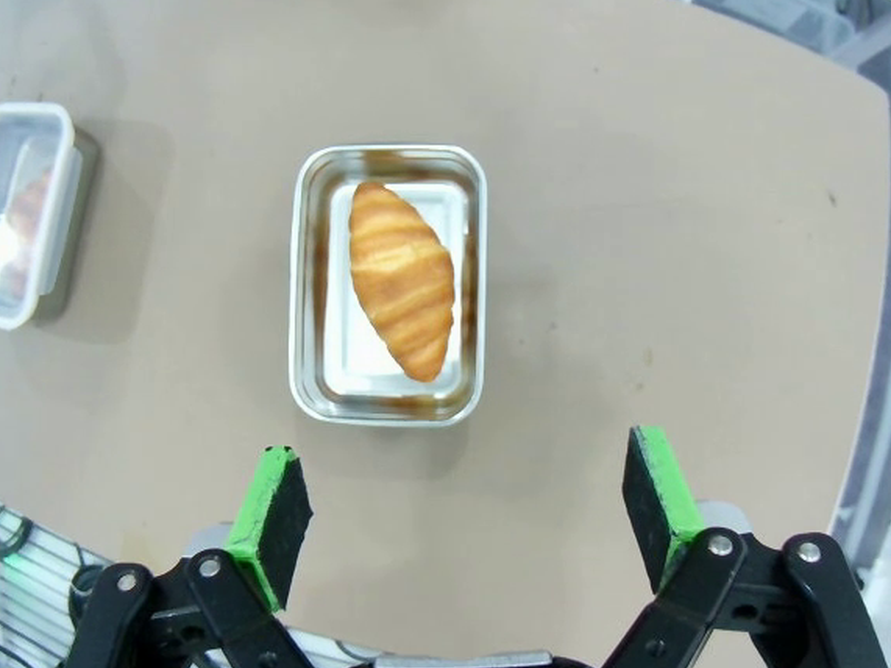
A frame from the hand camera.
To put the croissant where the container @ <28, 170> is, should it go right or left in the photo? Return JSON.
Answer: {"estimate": "left"}
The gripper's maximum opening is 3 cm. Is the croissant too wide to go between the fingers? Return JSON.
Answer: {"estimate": true}
